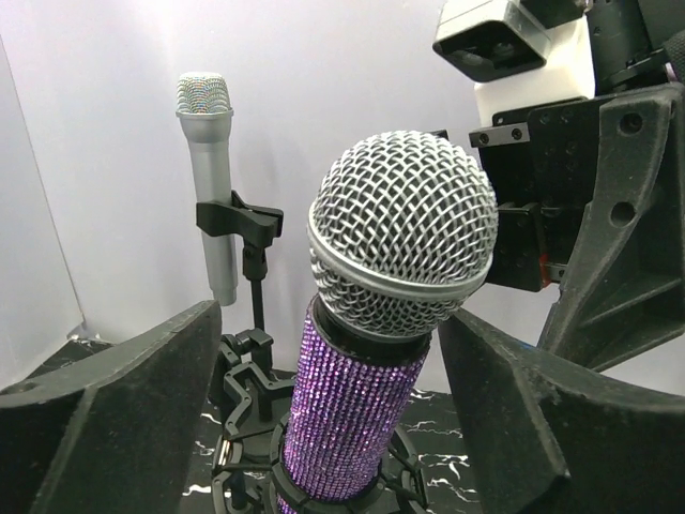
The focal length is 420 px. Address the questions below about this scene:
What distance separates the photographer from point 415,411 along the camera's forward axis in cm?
58.6

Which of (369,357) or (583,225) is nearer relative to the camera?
(369,357)

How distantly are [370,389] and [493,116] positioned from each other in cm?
16.8

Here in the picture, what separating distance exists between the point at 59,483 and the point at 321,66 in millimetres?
468

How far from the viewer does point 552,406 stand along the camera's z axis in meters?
0.075

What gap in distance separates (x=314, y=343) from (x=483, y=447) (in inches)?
2.12

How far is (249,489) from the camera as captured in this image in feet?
0.591

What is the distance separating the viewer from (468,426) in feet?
0.391

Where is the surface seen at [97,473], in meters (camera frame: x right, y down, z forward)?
(-0.042, 0.038, 0.073)

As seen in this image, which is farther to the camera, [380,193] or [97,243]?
[97,243]

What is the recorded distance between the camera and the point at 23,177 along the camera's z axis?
584mm

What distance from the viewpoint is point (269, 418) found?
207 millimetres

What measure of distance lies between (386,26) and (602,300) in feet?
1.207

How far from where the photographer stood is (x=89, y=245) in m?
0.657

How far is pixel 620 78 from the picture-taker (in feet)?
0.718

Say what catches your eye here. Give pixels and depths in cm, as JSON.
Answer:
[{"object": "black clip", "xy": [238, 217], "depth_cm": 40.4}, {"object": "glittery purple microphone", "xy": [398, 230], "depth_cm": 9.7}, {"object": "silver-grey microphone", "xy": [209, 177], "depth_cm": 39.1}]

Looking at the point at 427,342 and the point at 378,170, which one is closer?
the point at 378,170

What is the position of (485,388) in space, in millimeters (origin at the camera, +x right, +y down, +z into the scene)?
(39, 33, 107)
